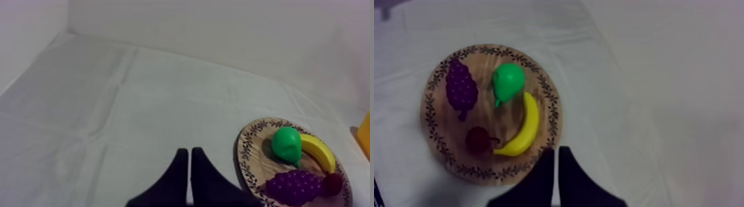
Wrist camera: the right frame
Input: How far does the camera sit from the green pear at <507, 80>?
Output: Roughly 40.6 cm.
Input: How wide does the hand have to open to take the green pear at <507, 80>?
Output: It's about 6.3 cm across.
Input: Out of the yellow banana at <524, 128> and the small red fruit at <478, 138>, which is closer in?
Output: The small red fruit.
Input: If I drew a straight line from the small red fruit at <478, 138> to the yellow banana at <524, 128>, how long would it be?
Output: approx 9.5 cm
